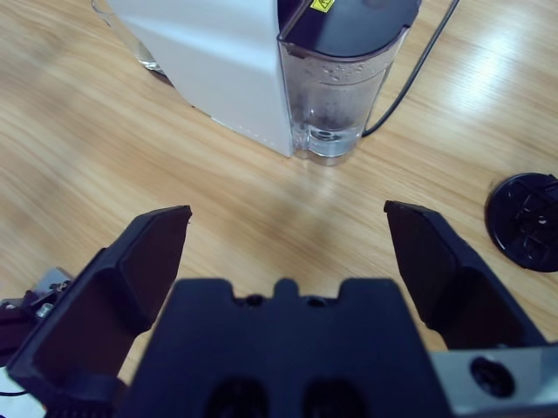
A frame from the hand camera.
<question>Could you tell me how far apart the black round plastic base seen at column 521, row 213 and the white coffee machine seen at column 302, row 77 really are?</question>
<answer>around 28.0 centimetres</answer>
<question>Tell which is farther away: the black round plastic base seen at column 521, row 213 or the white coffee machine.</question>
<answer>the black round plastic base</answer>
